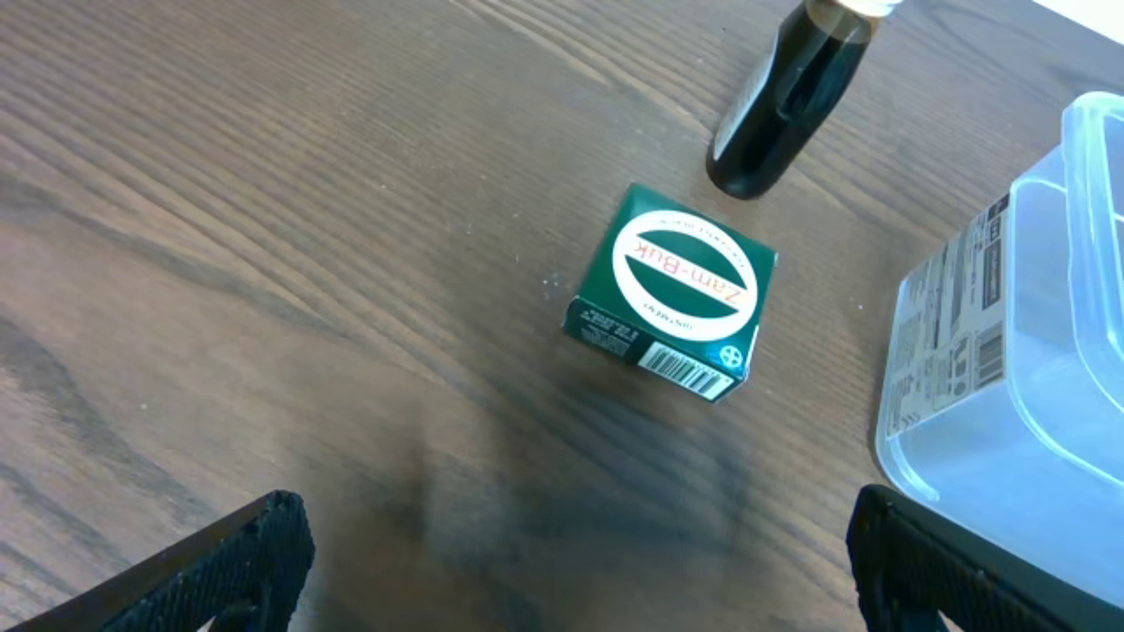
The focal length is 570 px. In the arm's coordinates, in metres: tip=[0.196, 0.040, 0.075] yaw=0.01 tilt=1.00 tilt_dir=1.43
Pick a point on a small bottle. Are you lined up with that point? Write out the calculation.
Small bottle: at (798, 81)
Spot straight below the gripper: (492, 575)
Gap right in the image ≈ 0.095 m
Gap up in the image ≈ 0.168 m
Image right, in the arm's axes = (cos(yaw), sin(yaw)) = (cos(0.01), sin(0.01)) = (1.000, 0.010)
Image up, in the arm's axes = (-sin(yaw), cos(yaw)) = (-0.010, 1.000)
Move = gap right * image right + gap up * image up = 0.095 * (1.000, 0.010) + 0.168 * (-0.010, 1.000) = (0.093, 0.169) m
Goal = tip + move = (0.196, 0.040) + (0.093, 0.169) = (0.289, 0.209) m
Distance to move = sqrt(0.093^2 + 0.169^2) = 0.193 m
Lined up (within 0.02 m)? 0.193 >= 0.02, so no
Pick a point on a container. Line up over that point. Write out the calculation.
Container: at (1001, 413)
Spot straight below the gripper: (492, 575)
Gap right in the image ≈ 0.130 m
Gap up in the image ≈ 0.039 m
Image right, in the arm's axes = (cos(yaw), sin(yaw)) = (cos(0.01), sin(0.01)) = (1.000, 0.010)
Image up, in the arm's axes = (-sin(yaw), cos(yaw)) = (-0.010, 1.000)
Move = gap right * image right + gap up * image up = 0.130 * (1.000, 0.010) + 0.039 * (-0.010, 1.000) = (0.130, 0.040) m
Goal = tip + move = (0.196, 0.040) + (0.130, 0.040) = (0.326, 0.080) m
Distance to move = sqrt(0.130^2 + 0.040^2) = 0.136 m
Lined up before the move (within 0.02 m)? 0.136 >= 0.02, so no
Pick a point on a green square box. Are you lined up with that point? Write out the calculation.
Green square box: at (664, 308)
Spot straight below the gripper: (492, 575)
Gap right in the image ≈ 0.050 m
Gap up in the image ≈ 0.084 m
Image right, in the arm's axes = (cos(yaw), sin(yaw)) = (cos(0.01), sin(0.01)) = (1.000, 0.010)
Image up, in the arm's axes = (-sin(yaw), cos(yaw)) = (-0.010, 1.000)
Move = gap right * image right + gap up * image up = 0.050 * (1.000, 0.010) + 0.084 * (-0.010, 1.000) = (0.049, 0.085) m
Goal = tip + move = (0.196, 0.040) + (0.049, 0.085) = (0.245, 0.125) m
Distance to move = sqrt(0.049^2 + 0.085^2) = 0.098 m
Lined up (within 0.02 m)? 0.098 >= 0.02, so no
